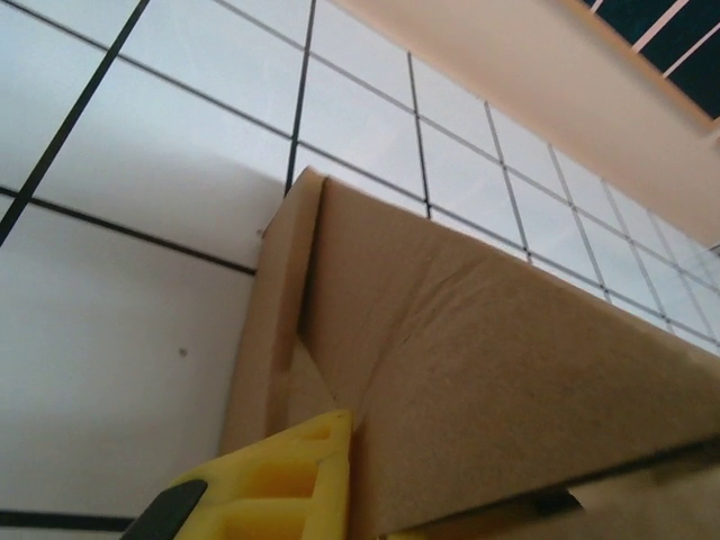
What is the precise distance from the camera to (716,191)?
613 millimetres

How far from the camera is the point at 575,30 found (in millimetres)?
439

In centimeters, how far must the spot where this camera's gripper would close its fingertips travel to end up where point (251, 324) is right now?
8.8

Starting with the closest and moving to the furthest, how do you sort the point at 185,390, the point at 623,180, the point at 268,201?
1. the point at 185,390
2. the point at 268,201
3. the point at 623,180

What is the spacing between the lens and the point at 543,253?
360 mm

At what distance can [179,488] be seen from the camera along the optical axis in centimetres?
6.3

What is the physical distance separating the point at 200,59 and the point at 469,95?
28.8cm

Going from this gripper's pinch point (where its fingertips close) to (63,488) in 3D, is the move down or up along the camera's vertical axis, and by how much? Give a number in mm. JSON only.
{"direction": "down", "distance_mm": 27}

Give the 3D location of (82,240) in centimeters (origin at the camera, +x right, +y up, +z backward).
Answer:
(-10.2, 1.2, -16.4)

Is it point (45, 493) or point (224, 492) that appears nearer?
point (224, 492)

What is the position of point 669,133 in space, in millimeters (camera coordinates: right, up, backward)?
(381, 170, -537)

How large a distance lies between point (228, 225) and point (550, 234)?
29.1 cm

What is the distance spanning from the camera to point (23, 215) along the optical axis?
15.6 cm

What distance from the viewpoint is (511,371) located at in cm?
5.5

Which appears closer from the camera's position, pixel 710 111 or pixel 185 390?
pixel 185 390

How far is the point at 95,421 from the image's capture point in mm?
137

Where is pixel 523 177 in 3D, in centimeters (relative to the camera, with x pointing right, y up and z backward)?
(15.6, 8.9, -41.6)

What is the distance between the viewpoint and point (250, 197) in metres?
0.219

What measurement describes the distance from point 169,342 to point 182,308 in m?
0.015

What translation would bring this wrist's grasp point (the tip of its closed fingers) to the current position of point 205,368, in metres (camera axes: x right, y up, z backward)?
(-0.058, -0.001, -0.071)

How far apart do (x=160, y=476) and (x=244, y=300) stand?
0.073m

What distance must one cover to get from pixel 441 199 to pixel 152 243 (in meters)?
0.202

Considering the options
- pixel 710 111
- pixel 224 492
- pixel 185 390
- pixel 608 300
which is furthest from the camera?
pixel 710 111

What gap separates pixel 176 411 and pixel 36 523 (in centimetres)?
4.5

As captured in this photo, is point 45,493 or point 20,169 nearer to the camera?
point 45,493

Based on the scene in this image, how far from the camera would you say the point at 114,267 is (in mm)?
165

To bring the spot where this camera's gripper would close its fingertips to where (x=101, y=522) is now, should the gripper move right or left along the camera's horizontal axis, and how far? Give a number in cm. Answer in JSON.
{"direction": "left", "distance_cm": 7.5}
